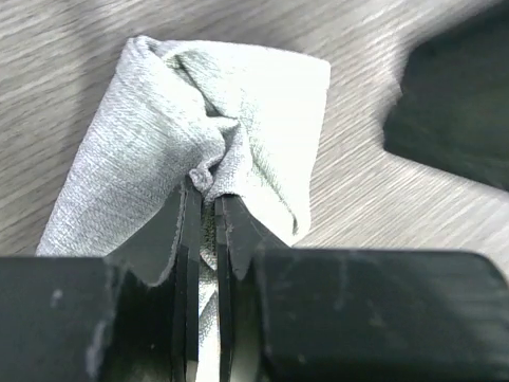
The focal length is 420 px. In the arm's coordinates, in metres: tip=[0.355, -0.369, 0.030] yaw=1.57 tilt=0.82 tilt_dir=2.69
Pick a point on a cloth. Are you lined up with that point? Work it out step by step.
Cloth: pixel (220, 113)
Going straight down, the gripper lands at: (190, 178)
Gap right in the image ≈ 0.005 m
Gap up in the image ≈ 0.026 m
Image right, in the arm's axes = (cos(yaw), sin(yaw)) = (cos(1.57), sin(1.57)) = (0.001, 1.000)
Image up, in the arm's axes = (-sin(yaw), cos(yaw)) = (-1.000, 0.001)
Move = gap right · image right + gap up · image up = 0.005 · (0.001, 1.000) + 0.026 · (-1.000, 0.001) = (-0.026, 0.005) m
Target = tip + move = (0.355, -0.369) + (-0.026, 0.005) = (0.329, -0.364) m
Distance to move = √((-0.026)² + 0.005²) = 0.026 m
Lined up (within 0.02 m)? 0.026 ≥ 0.02, so no
